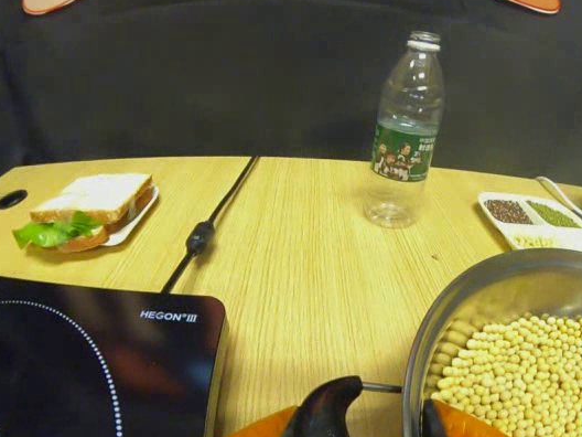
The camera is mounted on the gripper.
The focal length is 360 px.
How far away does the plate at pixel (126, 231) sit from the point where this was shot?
13.4 inches, roughly.
